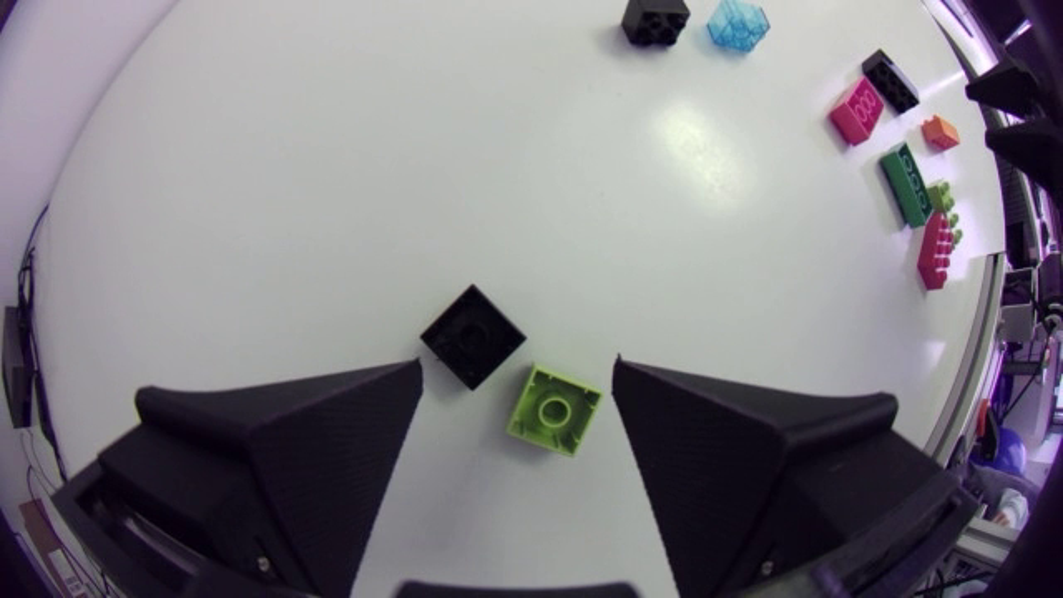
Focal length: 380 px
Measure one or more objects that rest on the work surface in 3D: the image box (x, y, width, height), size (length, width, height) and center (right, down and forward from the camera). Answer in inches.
lime green toy block: [508, 365, 93, 92], [1.3, 1.3, 0.9], [0.4, 2.0, 6.4] in

